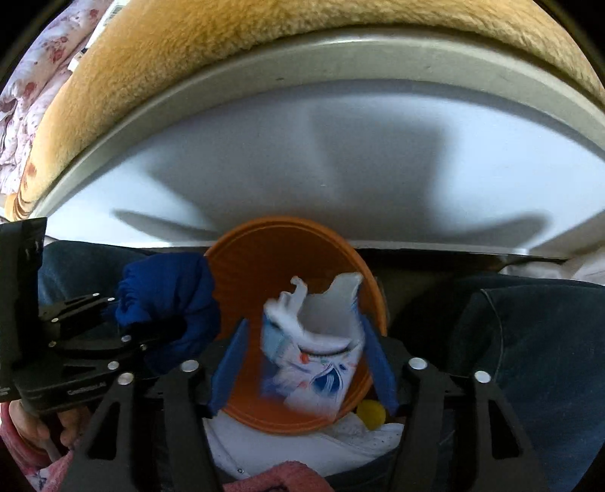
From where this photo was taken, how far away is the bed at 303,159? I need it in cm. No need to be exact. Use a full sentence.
The camera is separated from the bed at 303,159 by 18cm.

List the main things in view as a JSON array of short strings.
["round orange container", "crumpled white and blue packaging", "bundled blue cloth", "black gripper with blue fingertips", "fuzzy golden-brown fabric", "pink floral fabric", "white curved panel", "dark trousers", "hand", "small yellow object"]

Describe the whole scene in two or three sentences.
A black gripper with blue fingertips reaches down over a round orange container holding crumpled white and blue packaging. A person in dark trousers appears to be sitting with a leg on either side of it, with a hand visible at the lower left and a bundle of blue cloth nearby. Beyond the container is a white curved panel with shadows on it, topped by fuzzy golden-brown fabric.

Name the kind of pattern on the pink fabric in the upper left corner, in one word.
Floral

